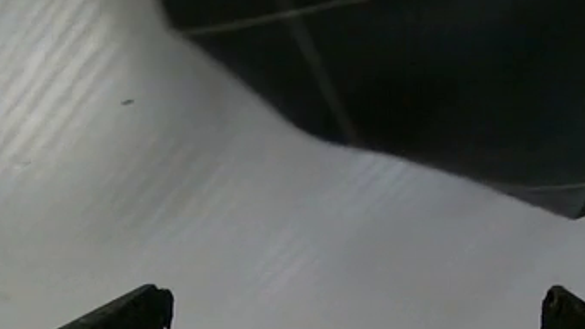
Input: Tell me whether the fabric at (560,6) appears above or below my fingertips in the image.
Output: Above
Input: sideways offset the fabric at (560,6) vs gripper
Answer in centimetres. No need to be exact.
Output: 5 cm right
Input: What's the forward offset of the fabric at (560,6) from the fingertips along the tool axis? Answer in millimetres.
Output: Approx. 57 mm
